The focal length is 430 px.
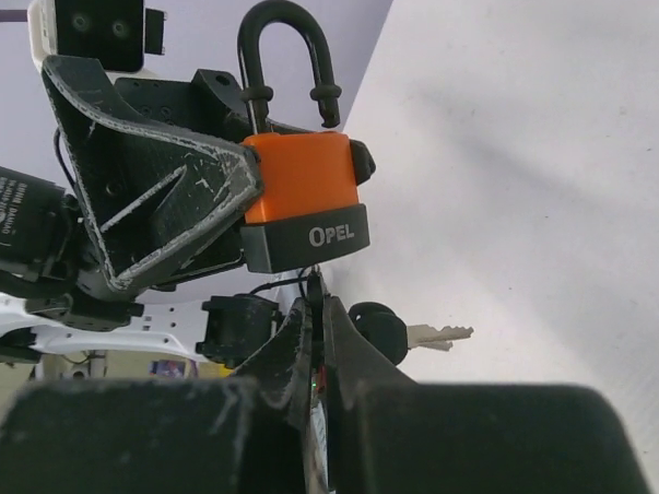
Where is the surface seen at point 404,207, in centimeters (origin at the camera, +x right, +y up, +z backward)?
(7.5, 3.9, -42.4)

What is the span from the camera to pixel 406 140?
450 millimetres

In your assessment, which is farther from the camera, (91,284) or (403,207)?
(403,207)

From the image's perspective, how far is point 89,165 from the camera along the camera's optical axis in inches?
6.54

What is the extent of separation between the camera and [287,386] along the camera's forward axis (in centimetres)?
7.1

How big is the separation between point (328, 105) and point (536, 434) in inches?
5.02

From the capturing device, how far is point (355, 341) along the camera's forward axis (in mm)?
99

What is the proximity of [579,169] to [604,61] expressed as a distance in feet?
0.210

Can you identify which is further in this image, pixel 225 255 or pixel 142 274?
pixel 225 255

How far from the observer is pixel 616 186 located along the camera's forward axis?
0.740ft

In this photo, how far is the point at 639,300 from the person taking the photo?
20.3cm

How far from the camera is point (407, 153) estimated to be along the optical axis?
1.449ft

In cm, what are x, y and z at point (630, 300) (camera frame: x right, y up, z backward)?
(14.6, -2.6, -20.7)

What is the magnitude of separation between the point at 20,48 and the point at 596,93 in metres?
0.691

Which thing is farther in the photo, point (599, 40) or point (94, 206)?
point (599, 40)

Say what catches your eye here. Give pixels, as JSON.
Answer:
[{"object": "spare key", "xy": [437, 336]}]

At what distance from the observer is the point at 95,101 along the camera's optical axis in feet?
0.529

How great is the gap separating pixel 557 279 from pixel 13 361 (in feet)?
1.710
